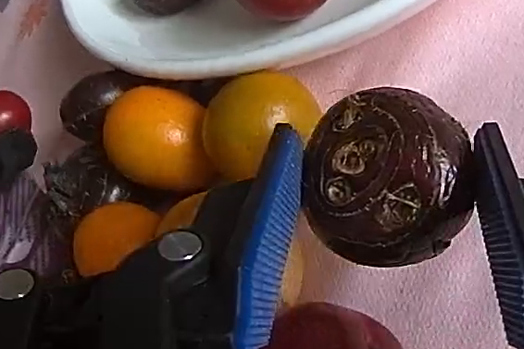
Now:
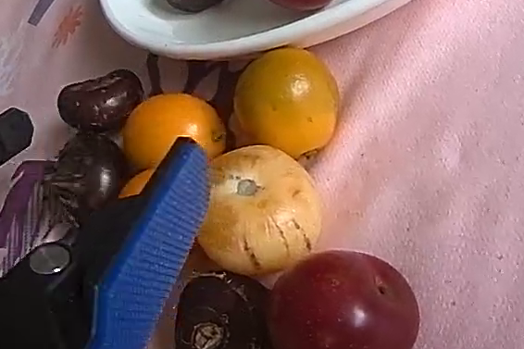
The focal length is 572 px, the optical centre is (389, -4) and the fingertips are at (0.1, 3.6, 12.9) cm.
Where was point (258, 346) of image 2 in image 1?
out of view
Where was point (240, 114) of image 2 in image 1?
[208, 148]
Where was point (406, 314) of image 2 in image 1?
out of view
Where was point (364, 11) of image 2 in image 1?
[356, 29]
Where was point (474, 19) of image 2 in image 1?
[483, 41]
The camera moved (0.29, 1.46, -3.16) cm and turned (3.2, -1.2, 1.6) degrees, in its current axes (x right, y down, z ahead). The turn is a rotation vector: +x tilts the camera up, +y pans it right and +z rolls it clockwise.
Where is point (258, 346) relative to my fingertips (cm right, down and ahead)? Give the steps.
Same point in image 1: out of view, so can't triangulate
Estimated depth ≈ 13.4 cm
Right of the camera ≈ -3.6 cm
Down from the camera ≈ 9.7 cm
Offset = (right, down, depth) - fingertips = (-3.6, 9.7, 13.4) - (0.1, 3.6, 12.9) = (-3.7, 6.1, 0.5) cm
Would closing now pinch that exact spot? no
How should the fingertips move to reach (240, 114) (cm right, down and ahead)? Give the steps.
Same point in image 1: (208, 148)
Lens distortion: noticeable, but triangulation still works here
Corrected for the turn = (208, 148) rotated by (-3.2, 1.2, -1.6) degrees = (223, 187)
Disparity in y = 187 - 114 = 73 px
Pixels from centre = 187 - (-4) = 191 px
Depth = (focal length * move down - pixels from centre * move ahead) / disparity = (572 * 1.46 - 191 * (-3.16)) / 73 = (835.12 - (-603.56)) / 73 = 1438.68 / 73 = 19.7 cm
Right of the camera ≈ -5.4 cm
Down from the camera ≈ 4.2 cm
Offset = (right, down, depth) - fingertips = (-5.4, 4.2, 19.7) - (0.1, 3.6, 12.9) = (-5.5, 0.6, 6.8) cm
Would closing now pinch that exact spot? no
